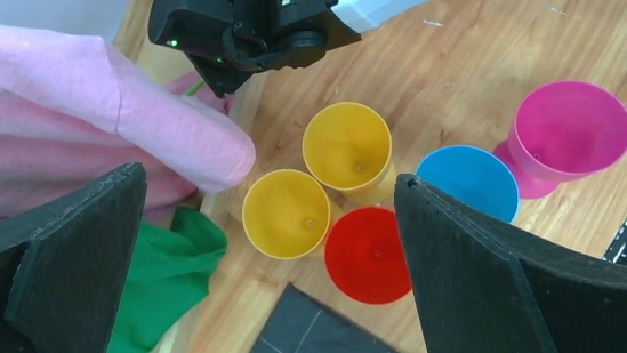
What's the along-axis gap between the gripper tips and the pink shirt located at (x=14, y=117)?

92 mm

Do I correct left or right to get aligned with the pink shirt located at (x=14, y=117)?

left

